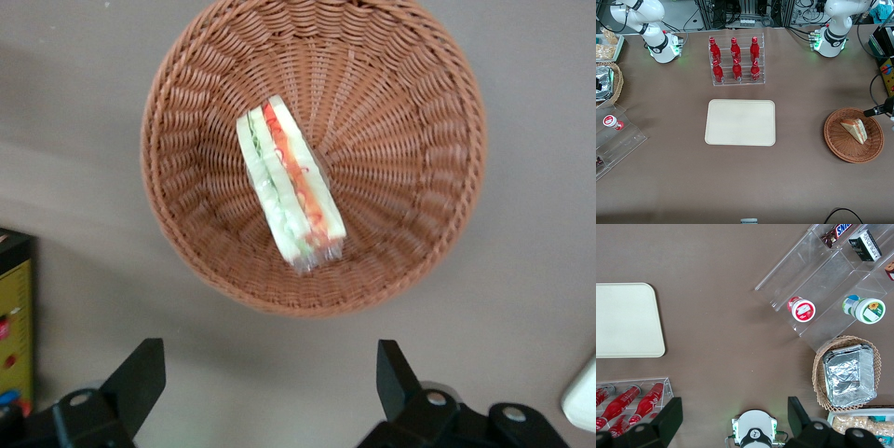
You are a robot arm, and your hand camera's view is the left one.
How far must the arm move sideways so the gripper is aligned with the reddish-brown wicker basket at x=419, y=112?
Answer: Right by 5 inches
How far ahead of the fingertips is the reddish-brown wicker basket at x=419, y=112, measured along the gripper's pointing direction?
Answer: Approx. 7 inches
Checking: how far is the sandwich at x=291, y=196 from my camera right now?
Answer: Approx. 10 inches
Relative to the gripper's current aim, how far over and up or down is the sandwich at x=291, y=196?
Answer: Right by 0 inches, up by 2 inches
